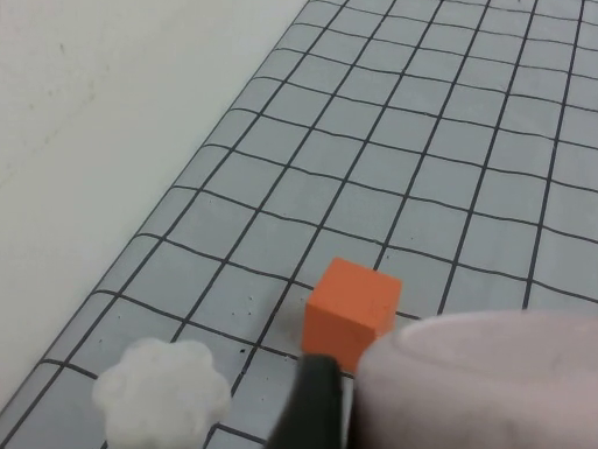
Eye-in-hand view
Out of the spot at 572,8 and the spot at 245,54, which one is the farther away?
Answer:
The spot at 572,8.
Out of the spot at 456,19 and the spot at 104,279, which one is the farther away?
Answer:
The spot at 456,19.
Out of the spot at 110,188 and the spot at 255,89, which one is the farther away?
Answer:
The spot at 255,89.
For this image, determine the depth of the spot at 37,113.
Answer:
11.7 inches.
